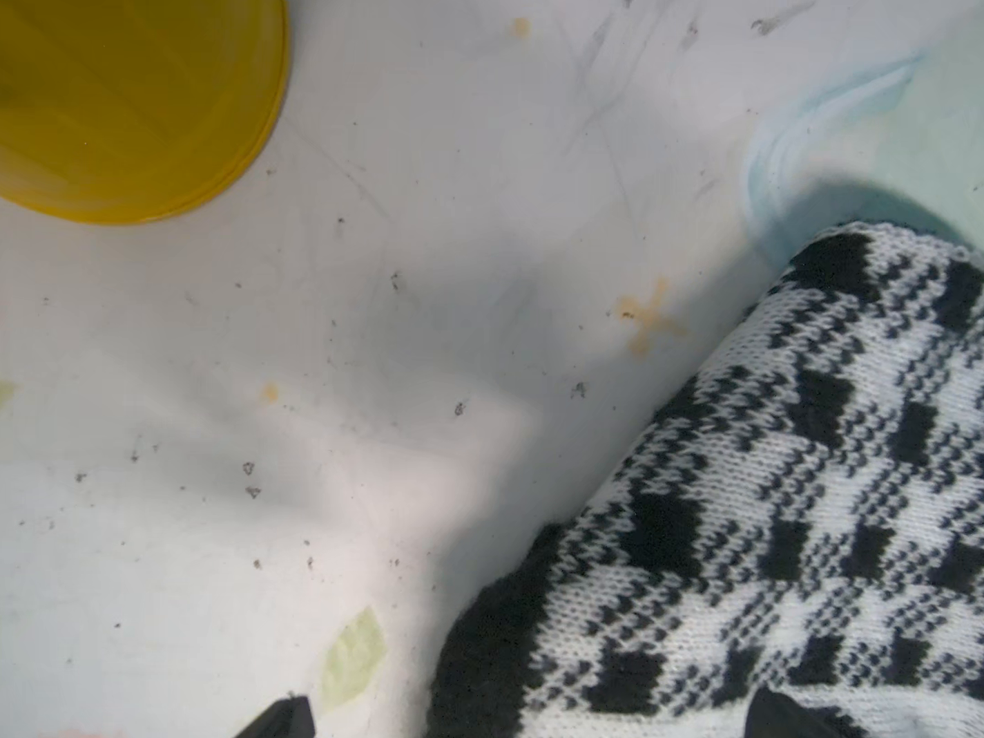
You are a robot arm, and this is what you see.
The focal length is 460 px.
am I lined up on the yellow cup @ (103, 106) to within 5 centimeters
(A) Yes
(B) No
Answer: B
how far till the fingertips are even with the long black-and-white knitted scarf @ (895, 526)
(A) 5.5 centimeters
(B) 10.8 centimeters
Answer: A
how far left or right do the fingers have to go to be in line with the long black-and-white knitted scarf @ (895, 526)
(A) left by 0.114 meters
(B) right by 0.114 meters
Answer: B
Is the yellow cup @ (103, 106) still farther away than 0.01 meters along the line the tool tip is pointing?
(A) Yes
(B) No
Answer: A
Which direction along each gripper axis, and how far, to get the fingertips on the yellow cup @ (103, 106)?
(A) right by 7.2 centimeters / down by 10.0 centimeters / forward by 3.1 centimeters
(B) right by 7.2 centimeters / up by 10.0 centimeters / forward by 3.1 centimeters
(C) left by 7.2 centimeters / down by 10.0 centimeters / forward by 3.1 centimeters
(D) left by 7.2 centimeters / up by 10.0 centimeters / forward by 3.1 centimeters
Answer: D
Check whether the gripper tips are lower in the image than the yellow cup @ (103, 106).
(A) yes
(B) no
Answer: A
